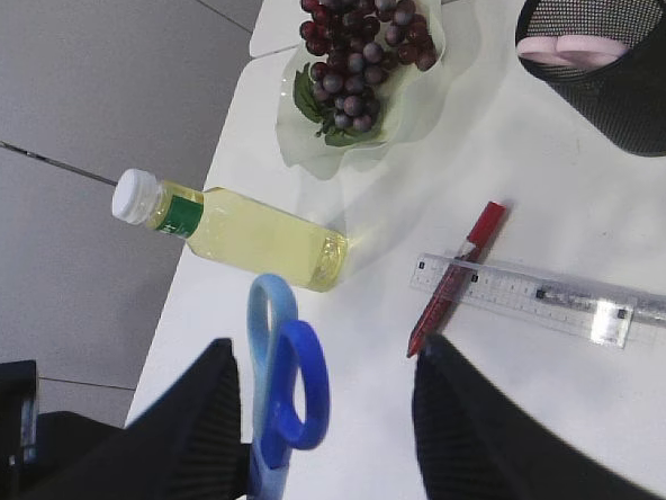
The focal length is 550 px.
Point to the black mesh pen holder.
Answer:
[619,65]

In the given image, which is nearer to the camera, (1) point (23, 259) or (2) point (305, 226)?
(2) point (305, 226)

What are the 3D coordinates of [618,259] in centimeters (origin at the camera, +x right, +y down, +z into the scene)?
(16.9, 0.6, 33.1)

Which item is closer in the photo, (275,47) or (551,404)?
(551,404)

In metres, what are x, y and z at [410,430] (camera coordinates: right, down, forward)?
(0.057, 0.133, 0.414)

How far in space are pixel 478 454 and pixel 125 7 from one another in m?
1.17

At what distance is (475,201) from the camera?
1.390 ft

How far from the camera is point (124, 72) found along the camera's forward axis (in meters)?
1.06

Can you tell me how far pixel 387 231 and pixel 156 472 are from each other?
1.395ft

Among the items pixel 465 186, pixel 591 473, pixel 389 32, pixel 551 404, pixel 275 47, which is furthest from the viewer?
pixel 275 47

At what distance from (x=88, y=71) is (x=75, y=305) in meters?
0.45

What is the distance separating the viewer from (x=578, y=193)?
1.185 feet

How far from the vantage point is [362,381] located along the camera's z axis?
46.3cm

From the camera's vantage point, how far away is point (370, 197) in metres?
0.52

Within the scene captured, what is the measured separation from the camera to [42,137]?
0.99 metres

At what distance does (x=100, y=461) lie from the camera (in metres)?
0.07

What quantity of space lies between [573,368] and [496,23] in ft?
0.94

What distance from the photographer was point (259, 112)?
0.74 metres
